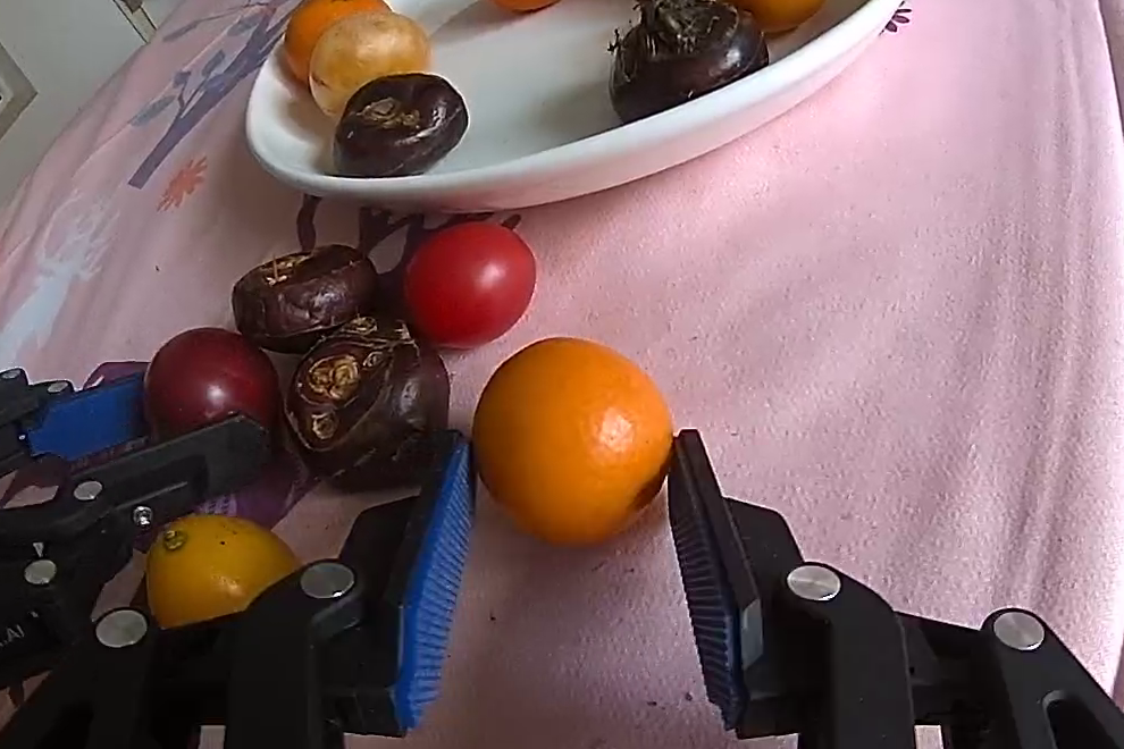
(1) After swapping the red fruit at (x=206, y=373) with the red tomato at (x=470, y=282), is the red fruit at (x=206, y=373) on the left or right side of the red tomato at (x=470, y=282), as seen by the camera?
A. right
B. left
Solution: A.
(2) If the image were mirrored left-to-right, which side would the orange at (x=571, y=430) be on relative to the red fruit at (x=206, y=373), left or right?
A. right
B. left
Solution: B.
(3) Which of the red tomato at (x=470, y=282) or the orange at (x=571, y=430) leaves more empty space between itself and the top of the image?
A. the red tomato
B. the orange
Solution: B.
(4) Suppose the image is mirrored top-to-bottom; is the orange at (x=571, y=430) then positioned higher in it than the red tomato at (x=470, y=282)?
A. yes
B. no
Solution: A.
